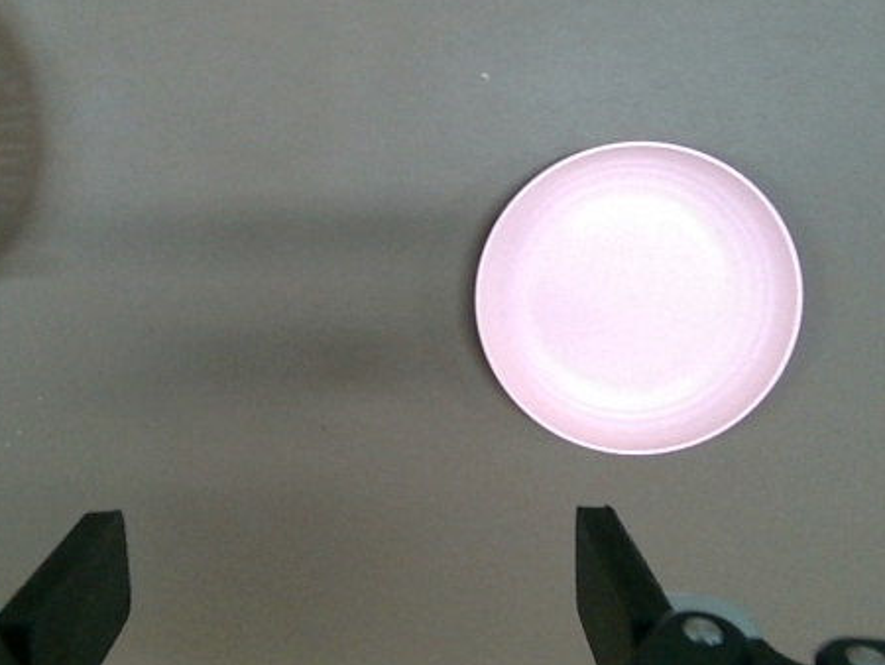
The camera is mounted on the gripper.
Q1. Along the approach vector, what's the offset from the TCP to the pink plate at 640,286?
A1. About 318 mm along the axis.

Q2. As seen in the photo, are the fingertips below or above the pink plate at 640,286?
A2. The fingertips appear below the pink plate at 640,286 in the photo.

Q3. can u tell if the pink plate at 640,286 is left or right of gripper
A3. Right.

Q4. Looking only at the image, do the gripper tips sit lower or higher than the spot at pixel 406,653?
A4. In the image, the gripper tips appear higher than the spot at pixel 406,653.

